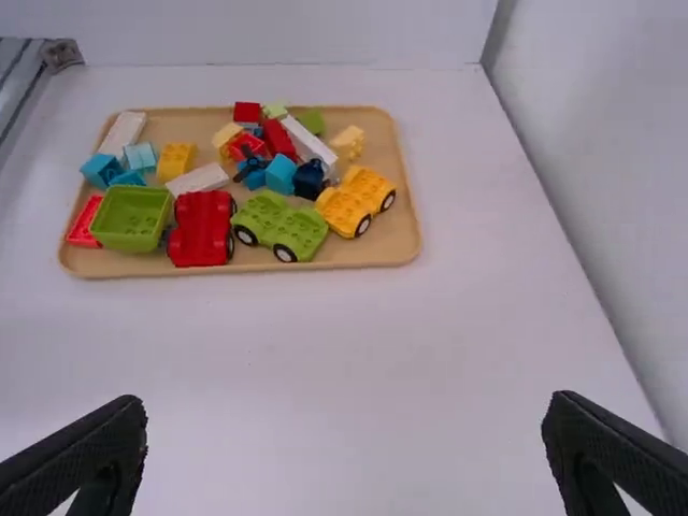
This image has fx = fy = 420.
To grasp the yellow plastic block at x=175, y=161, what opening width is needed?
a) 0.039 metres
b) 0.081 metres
a
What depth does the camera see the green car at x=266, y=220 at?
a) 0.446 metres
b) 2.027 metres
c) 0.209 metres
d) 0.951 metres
a
